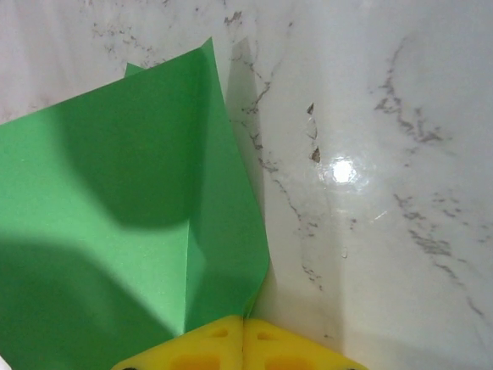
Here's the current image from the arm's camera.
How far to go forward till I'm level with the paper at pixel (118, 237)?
To be level with the paper, the gripper must still advance 21 millimetres.
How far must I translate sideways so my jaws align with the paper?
The arm's lateral step to align the jaws with the paper is 39 millimetres left.
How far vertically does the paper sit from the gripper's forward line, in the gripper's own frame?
On the wrist cam picture, the paper is away from where the fingers aim, vertically, by 19 millimetres up.
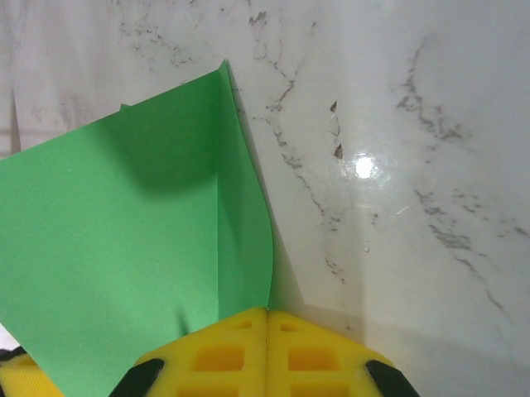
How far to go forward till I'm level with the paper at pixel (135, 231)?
To be level with the paper, the gripper must still advance 22 millimetres.
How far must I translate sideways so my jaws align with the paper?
The arm's lateral step to align the jaws with the paper is 43 millimetres left.
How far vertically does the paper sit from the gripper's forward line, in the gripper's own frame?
On the wrist cam picture, the paper is away from where the fingers aim, vertically, by 19 millimetres up.
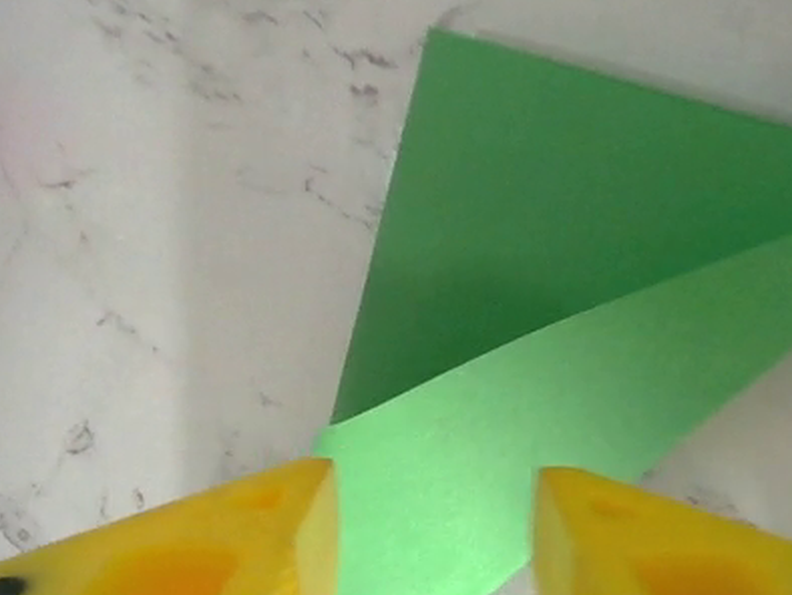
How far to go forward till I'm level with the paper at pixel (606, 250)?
To be level with the paper, the gripper must still advance 47 millimetres.
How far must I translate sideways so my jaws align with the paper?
The arm's lateral step to align the jaws with the paper is 28 millimetres right.
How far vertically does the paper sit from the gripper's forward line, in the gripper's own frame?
On the wrist cam picture, the paper is away from where the fingers aim, vertically, by 9 millimetres up.
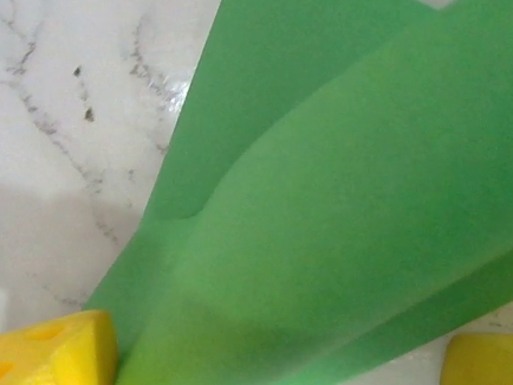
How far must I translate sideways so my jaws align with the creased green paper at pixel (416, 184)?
The arm's lateral step to align the jaws with the creased green paper at pixel (416, 184) is 17 millimetres right.
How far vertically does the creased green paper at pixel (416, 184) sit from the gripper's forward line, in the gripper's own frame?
On the wrist cam picture, the creased green paper at pixel (416, 184) is away from where the fingers aim, vertically, by 42 millimetres up.
